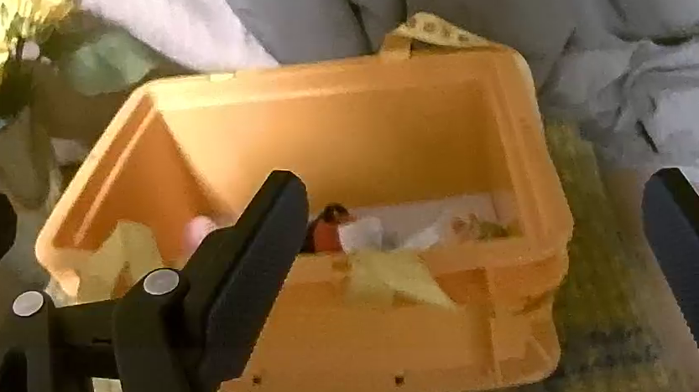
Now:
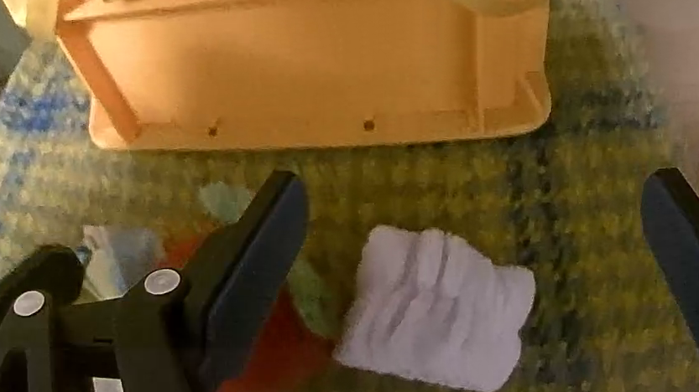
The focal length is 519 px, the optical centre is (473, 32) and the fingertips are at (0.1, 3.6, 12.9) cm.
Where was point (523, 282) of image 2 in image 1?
out of view
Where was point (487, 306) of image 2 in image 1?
out of view
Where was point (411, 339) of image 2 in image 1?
out of view
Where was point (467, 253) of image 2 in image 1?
out of view
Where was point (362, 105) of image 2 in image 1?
[391, 362]
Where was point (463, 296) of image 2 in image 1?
out of view
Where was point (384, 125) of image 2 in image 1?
[413, 379]
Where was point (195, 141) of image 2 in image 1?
[241, 389]
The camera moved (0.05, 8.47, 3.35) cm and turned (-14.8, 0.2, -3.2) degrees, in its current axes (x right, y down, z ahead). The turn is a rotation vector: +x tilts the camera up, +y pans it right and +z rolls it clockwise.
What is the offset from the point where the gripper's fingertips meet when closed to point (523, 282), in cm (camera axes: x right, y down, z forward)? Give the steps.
Match in image 1: out of view, so can't triangulate
Estimated depth: about 18.3 cm
Right of the camera: about 1.9 cm
Down from the camera: about 9.7 cm
From the fingertips = (right, down, depth) - fingertips = (1.9, 9.7, 18.3) - (0.1, 3.6, 12.9) = (1.8, 6.1, 5.4) cm
If I closed now, would that point be between the fingertips? no
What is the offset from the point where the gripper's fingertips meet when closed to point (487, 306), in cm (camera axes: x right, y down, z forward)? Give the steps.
Match in image 1: out of view, so can't triangulate
Estimated depth: about 16.3 cm
Right of the camera: about 0.5 cm
Down from the camera: about 9.6 cm
From the fingertips = (right, down, depth) - fingertips = (0.5, 9.6, 16.3) - (0.1, 3.6, 12.9) = (0.4, 6.0, 3.4) cm
If I closed now, would that point be between the fingertips? no
